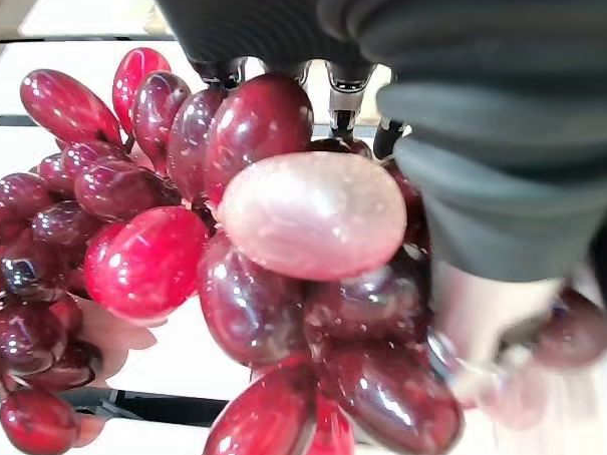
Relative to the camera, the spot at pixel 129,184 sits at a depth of 10.5 cm.
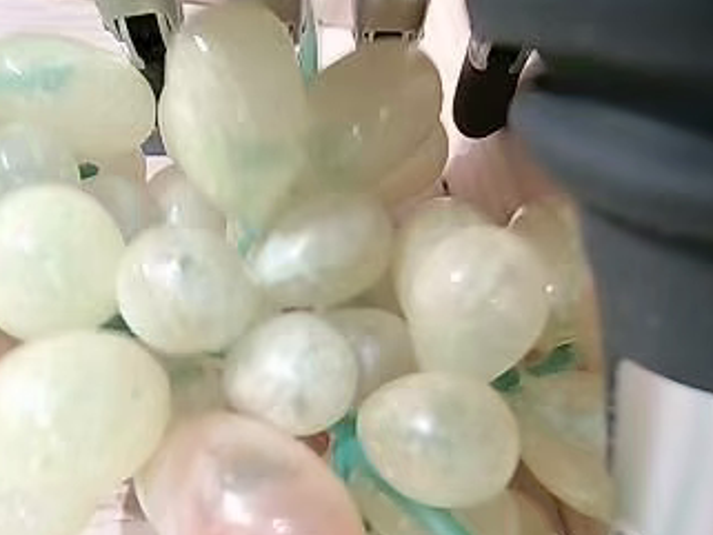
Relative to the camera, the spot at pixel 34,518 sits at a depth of 9.7 cm.
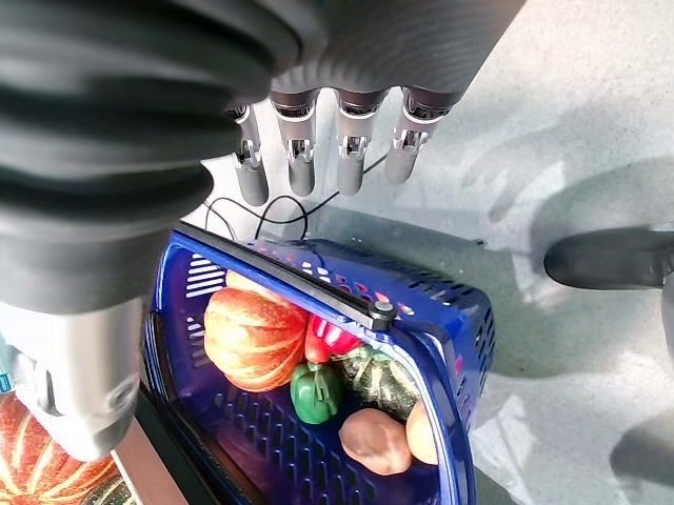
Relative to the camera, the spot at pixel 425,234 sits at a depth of 60.0 cm.
